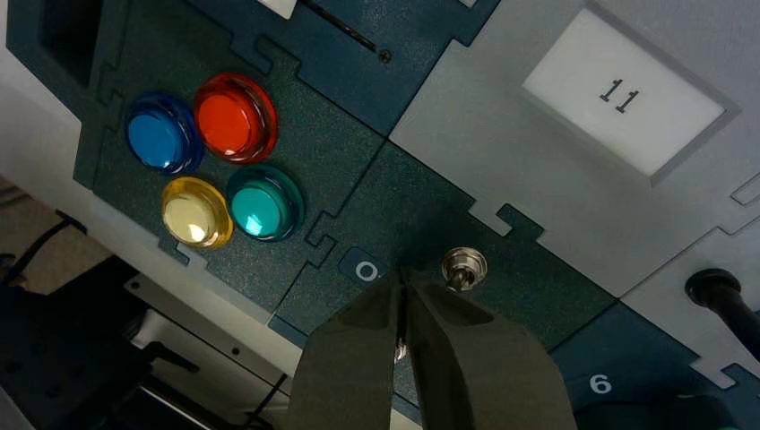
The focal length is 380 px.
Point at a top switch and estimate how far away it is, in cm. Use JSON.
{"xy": [462, 267], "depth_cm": 13.9}
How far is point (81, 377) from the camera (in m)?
0.308
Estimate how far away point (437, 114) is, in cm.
12.3
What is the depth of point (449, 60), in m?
0.116
